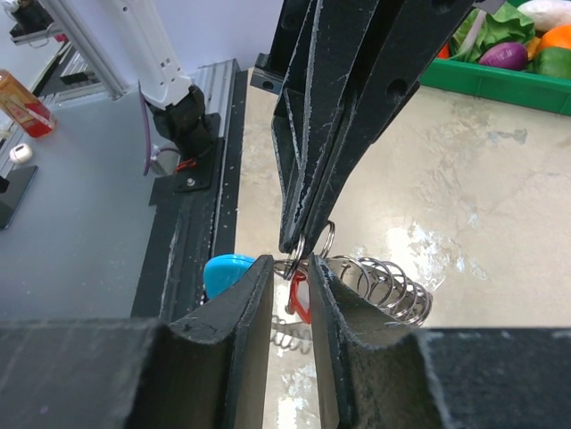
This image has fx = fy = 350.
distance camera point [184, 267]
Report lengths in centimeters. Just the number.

53.7

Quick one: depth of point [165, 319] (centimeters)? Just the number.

49.4

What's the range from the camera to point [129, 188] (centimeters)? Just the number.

66.6

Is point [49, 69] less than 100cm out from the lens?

no

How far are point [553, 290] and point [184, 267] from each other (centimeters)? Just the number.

48.9

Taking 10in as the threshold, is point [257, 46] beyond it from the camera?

yes

